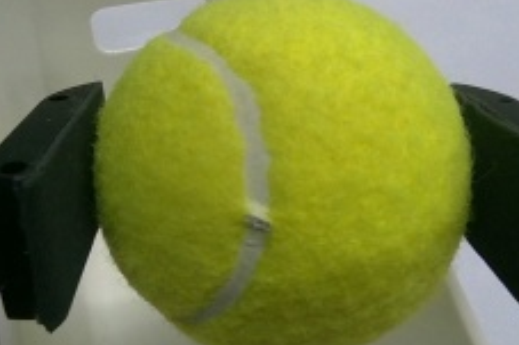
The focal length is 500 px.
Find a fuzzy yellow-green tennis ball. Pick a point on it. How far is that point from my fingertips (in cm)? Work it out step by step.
Where the fingertips would meet: pixel (264, 138), depth ≈ 10.8 cm
Fuzzy yellow-green tennis ball: pixel (284, 156), depth ≈ 7.3 cm
Ahead = object depth - fingertip depth = 7.3 - 10.8 = -3.5 cm
Right of the fingertips ≈ 0.1 cm
Down from the fingertips ≈ 0.4 cm
Total distance = √(ahead² + right² + down²) = √((-3.5)² + 0.1² + 0.4²) = 3.5 cm
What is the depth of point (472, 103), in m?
0.10
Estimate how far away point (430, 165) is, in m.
0.08
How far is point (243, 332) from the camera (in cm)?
8.1
